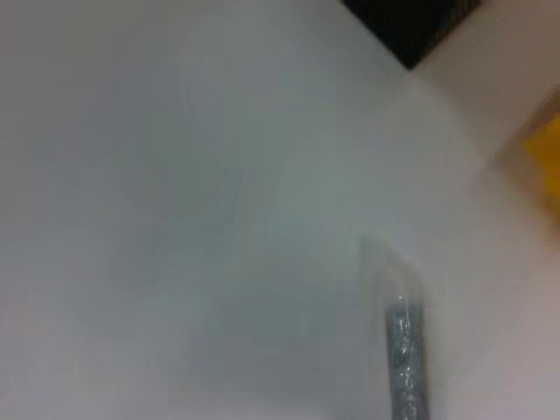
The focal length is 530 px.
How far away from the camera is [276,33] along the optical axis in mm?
219

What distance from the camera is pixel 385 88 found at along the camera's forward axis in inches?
8.61

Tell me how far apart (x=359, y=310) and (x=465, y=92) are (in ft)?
0.327

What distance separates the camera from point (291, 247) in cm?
21.0

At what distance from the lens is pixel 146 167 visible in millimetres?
211

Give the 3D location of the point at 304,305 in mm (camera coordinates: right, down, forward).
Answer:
(7, 37, 208)

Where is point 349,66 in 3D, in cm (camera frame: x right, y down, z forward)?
(2.6, -6.0, 21.9)

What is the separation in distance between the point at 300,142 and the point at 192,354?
9.4 centimetres

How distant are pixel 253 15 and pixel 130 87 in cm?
5.8

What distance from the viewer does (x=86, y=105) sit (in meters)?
0.212

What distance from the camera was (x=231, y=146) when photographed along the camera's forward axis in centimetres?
21.3

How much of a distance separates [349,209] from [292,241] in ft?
0.086

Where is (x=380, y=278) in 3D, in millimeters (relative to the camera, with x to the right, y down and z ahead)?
(37, 27, 211)

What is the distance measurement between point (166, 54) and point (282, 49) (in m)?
0.047

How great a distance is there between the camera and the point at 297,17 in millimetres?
220

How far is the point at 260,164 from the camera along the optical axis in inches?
8.39

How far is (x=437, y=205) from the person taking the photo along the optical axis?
0.215 meters

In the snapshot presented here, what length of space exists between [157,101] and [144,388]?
112 mm
